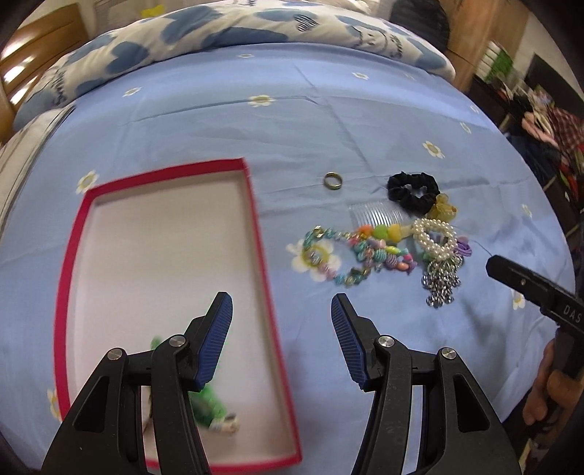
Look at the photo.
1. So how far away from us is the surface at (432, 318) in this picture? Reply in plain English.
I'd estimate 0.184 metres.
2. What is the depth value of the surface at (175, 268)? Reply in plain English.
Close to 0.195 metres.
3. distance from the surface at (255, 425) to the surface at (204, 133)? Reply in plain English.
Looks like 0.355 metres.
